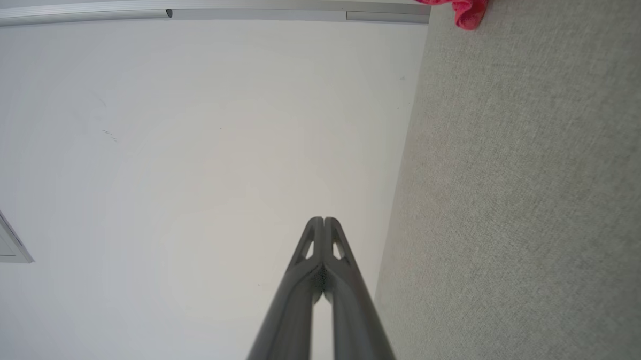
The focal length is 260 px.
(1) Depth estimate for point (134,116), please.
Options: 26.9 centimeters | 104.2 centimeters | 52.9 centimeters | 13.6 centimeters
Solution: 52.9 centimeters
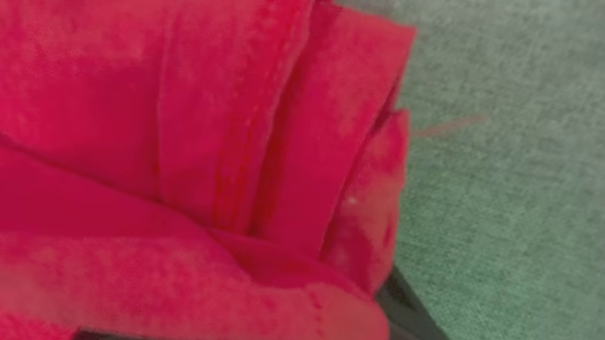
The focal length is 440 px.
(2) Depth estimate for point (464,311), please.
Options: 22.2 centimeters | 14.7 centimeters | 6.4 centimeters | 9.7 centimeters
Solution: 9.7 centimeters
